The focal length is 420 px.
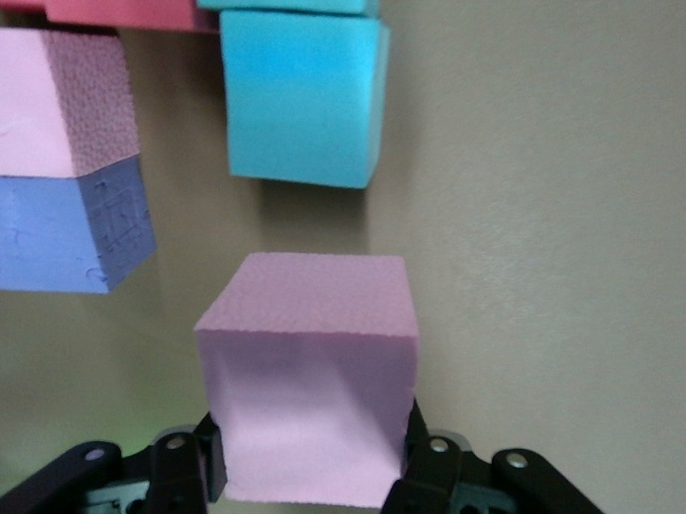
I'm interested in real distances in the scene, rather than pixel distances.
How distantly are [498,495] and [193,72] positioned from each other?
0.226 metres

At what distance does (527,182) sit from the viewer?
21.4 cm

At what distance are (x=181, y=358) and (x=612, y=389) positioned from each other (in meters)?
0.292

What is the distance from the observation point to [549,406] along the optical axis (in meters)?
0.273

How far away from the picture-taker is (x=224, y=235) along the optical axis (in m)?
0.254

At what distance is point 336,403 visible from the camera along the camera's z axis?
11.5cm

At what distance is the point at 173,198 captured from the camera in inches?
9.80

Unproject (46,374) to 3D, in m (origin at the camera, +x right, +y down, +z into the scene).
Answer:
(-0.243, 0.092, 0.334)

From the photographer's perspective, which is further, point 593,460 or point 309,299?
point 593,460

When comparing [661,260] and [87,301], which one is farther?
[87,301]

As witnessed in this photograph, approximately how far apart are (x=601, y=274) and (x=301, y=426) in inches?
7.64

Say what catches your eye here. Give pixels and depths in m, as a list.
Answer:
- blue cube [66,230]: 0.200 m
- light purple foam cube [310,384]: 0.113 m

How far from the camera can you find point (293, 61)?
0.501 feet

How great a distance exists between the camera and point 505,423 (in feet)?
0.933

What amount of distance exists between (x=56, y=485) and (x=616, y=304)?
0.863 feet

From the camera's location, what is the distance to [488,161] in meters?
0.213

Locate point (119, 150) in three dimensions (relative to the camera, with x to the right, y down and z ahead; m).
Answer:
(-0.120, -0.059, 0.219)
